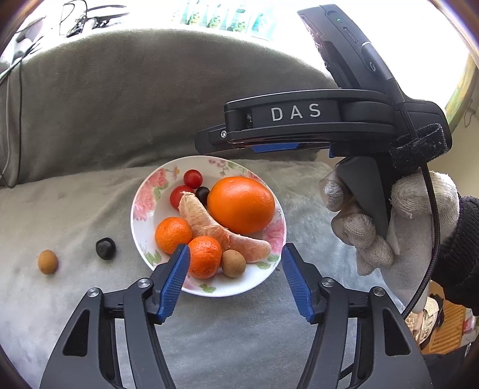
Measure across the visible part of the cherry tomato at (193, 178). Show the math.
Actual size ≈ 2.5 cm
Edge pixels: (184, 174), (202, 183)
Apparent size = √((202 - 184)² + (183 - 174)²) = 20 px
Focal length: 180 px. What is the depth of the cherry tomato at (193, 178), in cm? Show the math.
Distance from the camera = focal length × actual size / apparent size = 180 × 2.5 / 20 = 22.5 cm
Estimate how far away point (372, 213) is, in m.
0.089
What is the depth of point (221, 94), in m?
0.222
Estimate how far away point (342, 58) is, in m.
0.064
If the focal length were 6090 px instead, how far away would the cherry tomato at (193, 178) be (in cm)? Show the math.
Distance from the camera = focal length × actual size / apparent size = 6090 × 2.5 / 20 = 761.2 cm
